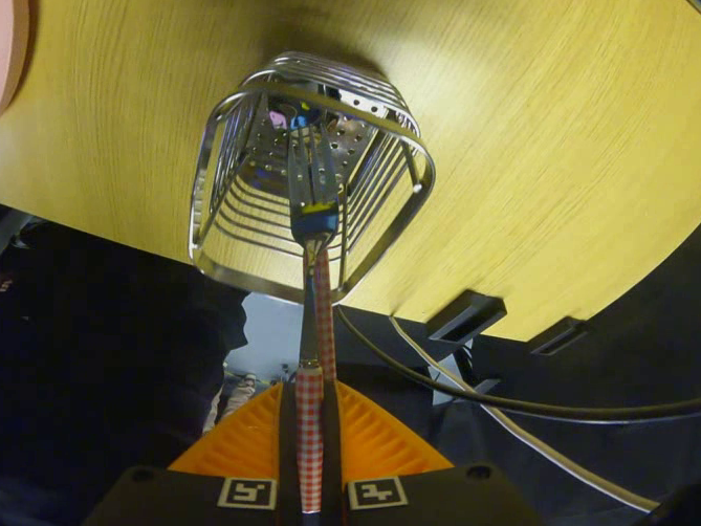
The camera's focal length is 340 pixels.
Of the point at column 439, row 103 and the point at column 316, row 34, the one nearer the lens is the point at column 316, row 34.
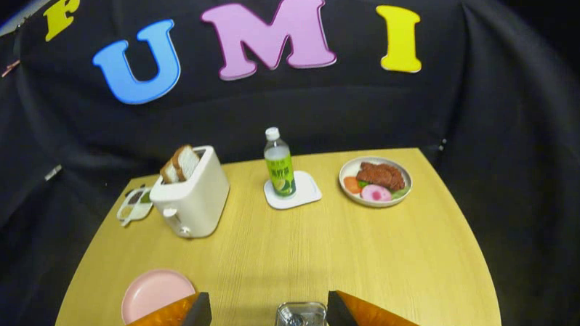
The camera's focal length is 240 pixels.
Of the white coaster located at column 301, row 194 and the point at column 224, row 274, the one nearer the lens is the point at column 224, row 274.
